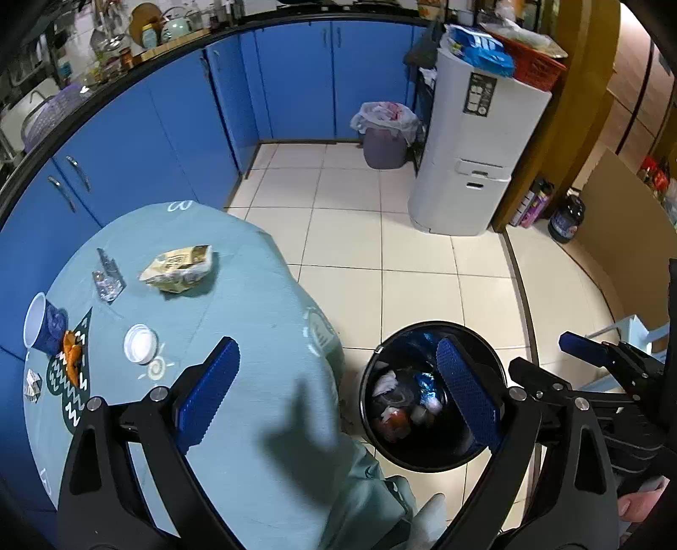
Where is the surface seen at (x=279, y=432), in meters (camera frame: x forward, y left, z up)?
(0.166, 0.044, -0.120)

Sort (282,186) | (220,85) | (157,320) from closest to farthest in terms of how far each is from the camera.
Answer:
(157,320) → (220,85) → (282,186)

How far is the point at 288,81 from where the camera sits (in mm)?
1050

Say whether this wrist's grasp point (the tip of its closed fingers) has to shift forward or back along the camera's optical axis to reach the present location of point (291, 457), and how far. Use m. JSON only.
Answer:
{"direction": "forward", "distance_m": 0.024}

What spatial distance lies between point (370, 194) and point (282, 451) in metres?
1.130

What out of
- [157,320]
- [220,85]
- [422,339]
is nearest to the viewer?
[157,320]

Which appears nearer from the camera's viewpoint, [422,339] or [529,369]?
[529,369]

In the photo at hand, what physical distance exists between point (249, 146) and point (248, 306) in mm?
1300

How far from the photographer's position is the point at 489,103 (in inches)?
20.39

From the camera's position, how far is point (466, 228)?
98.7 cm

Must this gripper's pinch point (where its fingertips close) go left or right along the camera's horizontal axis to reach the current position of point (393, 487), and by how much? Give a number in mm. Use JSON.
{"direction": "right", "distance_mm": 73}

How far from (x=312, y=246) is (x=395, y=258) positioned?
324 millimetres

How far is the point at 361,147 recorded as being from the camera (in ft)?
4.496

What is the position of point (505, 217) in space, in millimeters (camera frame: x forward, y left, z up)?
(941, -723, 235)

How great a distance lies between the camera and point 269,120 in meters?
1.263

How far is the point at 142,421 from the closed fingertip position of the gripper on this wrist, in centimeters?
9.9

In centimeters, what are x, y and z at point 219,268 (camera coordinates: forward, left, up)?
(24.3, 11.8, 0.3)

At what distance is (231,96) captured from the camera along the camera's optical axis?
36.53 inches

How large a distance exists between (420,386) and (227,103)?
4.140ft

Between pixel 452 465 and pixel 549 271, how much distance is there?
1.035m

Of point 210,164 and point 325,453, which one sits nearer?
point 325,453

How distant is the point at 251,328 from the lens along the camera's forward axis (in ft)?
0.692

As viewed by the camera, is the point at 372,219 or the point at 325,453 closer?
the point at 325,453

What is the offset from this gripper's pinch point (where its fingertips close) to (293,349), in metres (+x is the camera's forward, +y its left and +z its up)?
(0.070, 0.036, -0.028)

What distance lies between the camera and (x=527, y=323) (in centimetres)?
79.0

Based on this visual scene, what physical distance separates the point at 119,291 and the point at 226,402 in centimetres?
20.1

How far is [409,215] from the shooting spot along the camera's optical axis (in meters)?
1.086
